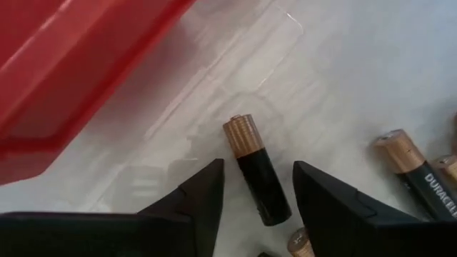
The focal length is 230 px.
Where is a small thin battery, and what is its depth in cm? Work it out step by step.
Location: (416, 173)
Opposite edges: (406, 187), (431, 167)
Apparent size = sqrt((431 - 406)^2 + (187 - 167)^2) = 32 px
True size: about 1.2 cm
Depth = focal length * true size / apparent size = 230 * 1.2 / 32 = 8.6 cm
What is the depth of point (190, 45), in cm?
9.7
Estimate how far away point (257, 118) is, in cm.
9.7
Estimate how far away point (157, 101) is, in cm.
9.6
